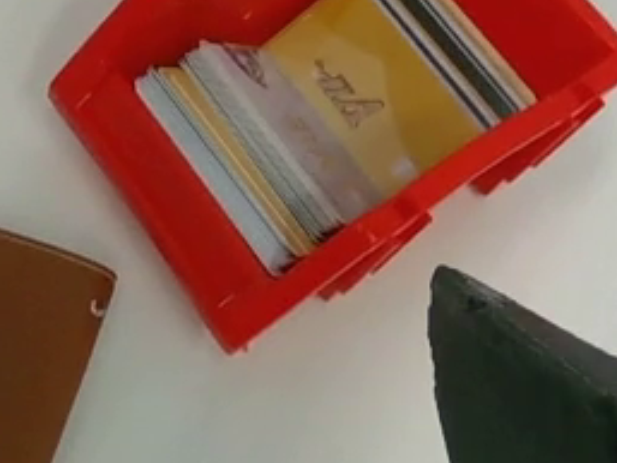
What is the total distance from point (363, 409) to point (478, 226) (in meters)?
0.098

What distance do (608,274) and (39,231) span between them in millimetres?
236

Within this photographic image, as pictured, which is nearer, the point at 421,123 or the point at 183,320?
the point at 183,320

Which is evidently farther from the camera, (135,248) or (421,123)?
(421,123)

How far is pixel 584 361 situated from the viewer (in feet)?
0.363

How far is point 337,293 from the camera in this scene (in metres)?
0.370

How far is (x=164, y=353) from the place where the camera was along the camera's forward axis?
1.124 ft

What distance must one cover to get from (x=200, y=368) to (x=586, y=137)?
0.701 feet

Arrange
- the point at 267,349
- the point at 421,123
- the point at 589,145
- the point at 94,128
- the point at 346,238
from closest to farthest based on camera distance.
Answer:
the point at 346,238, the point at 94,128, the point at 267,349, the point at 421,123, the point at 589,145

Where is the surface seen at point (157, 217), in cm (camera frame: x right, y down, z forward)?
(-5.3, -0.5, 32.7)

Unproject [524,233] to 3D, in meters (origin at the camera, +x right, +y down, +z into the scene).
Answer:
(0.088, 0.000, 0.414)

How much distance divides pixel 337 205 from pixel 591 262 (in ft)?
0.439

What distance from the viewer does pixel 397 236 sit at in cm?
32.1

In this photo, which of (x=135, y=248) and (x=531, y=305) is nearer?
(x=135, y=248)

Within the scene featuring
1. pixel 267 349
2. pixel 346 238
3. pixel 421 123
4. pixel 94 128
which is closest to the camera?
pixel 346 238

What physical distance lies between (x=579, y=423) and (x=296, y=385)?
0.257m

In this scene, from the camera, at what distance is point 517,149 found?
0.344 m

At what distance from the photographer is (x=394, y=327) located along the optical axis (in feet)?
1.235

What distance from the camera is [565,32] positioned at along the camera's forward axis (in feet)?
1.217

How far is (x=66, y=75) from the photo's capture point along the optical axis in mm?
340

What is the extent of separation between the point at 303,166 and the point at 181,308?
0.070m

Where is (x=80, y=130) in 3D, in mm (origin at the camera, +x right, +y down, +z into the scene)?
(-84, -37, 337)

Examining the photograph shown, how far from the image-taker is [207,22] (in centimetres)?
35.2
